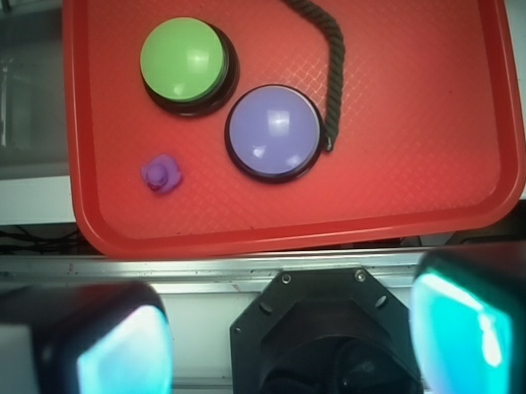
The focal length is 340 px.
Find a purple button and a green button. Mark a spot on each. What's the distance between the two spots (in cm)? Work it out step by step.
Purple button: at (273, 133), depth ≈ 27.4 cm
Green button: at (186, 60), depth ≈ 27.3 cm
Difference across the image ≈ 9.4 cm
Depth difference = 27.4 - 27.3 = 0.1 cm
Straight-line distance = √(difference across the image² + depth difference²) = √(9.4² + 0.1²) = 9.4 cm
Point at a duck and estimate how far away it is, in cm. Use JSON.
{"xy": [161, 173], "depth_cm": 28.3}
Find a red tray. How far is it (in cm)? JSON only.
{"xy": [433, 87], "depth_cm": 31.1}
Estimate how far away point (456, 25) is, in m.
0.315
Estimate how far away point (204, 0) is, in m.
0.309
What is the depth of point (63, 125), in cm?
30.3
